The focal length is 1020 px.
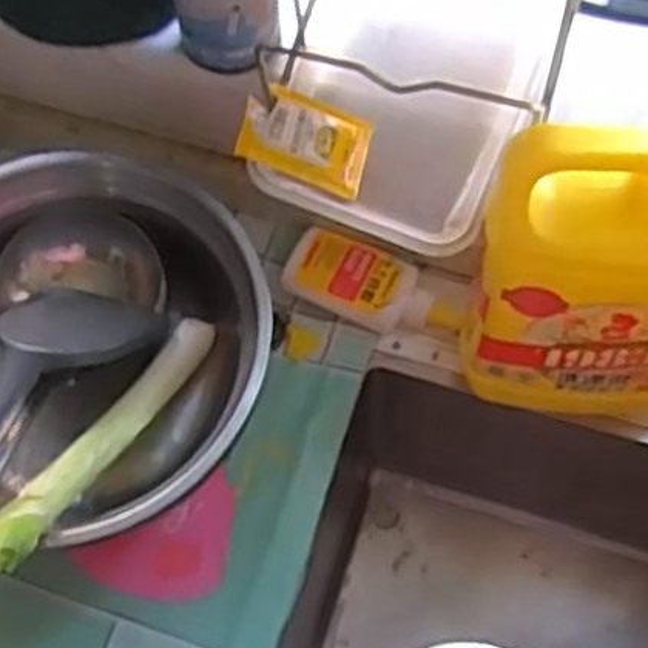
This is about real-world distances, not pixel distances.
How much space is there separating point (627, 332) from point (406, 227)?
136 mm

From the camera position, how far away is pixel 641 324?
22.52 inches

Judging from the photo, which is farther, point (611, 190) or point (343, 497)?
point (343, 497)

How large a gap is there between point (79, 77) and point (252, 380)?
0.273m

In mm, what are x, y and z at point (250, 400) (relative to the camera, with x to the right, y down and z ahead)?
(-42, 44, 582)

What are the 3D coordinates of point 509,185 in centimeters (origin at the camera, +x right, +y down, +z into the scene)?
(9.3, -7.0, 51.3)

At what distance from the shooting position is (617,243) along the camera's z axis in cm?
51.8

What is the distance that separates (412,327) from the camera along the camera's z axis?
28.10 inches

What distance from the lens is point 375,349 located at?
720 millimetres

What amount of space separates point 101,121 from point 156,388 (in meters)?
0.215

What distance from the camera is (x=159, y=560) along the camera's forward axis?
0.654m

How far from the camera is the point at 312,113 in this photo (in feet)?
1.992

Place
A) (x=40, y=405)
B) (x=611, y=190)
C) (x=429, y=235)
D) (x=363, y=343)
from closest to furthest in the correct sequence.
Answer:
(x=611, y=190) < (x=429, y=235) < (x=40, y=405) < (x=363, y=343)

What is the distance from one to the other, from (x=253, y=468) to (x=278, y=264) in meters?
0.152

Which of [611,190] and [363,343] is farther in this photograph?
[363,343]

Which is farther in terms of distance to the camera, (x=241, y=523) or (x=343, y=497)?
(x=343, y=497)

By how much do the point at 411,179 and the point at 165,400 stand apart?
0.210 m

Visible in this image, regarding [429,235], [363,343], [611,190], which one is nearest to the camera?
[611,190]

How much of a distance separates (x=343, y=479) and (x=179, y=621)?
236 mm

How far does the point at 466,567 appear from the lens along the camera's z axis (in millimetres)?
872

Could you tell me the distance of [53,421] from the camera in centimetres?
65.0

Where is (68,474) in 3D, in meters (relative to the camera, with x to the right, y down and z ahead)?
(-0.144, 0.084, 0.570)

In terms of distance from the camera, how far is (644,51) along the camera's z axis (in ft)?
2.160
